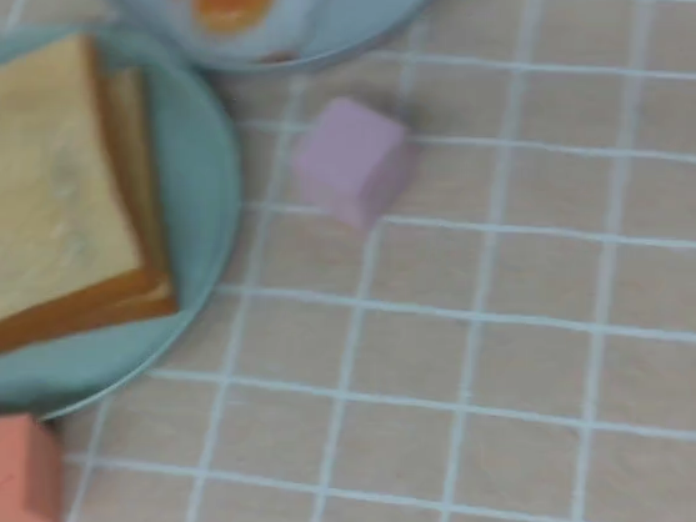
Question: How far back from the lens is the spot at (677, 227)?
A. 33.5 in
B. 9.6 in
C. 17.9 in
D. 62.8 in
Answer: C. 17.9 in

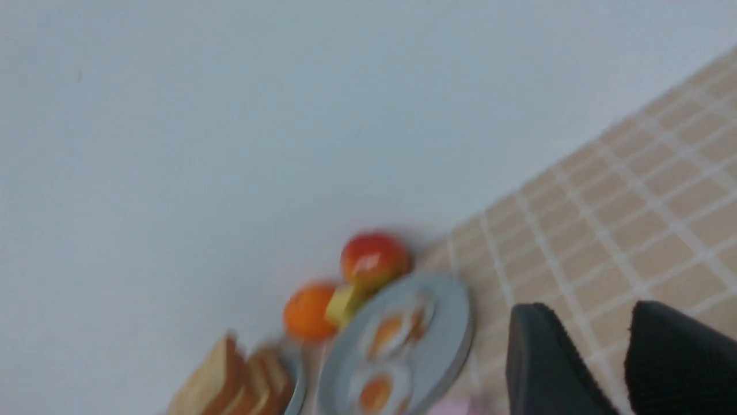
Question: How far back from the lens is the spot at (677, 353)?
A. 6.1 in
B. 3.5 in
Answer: B. 3.5 in

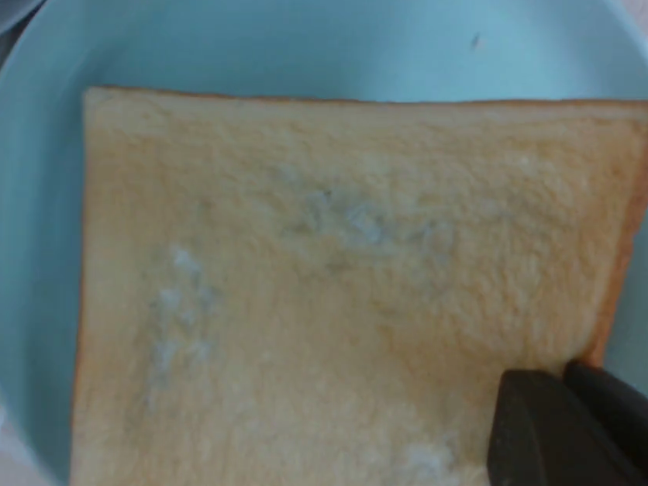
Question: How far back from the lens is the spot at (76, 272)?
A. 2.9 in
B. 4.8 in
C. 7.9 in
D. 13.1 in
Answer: C. 7.9 in

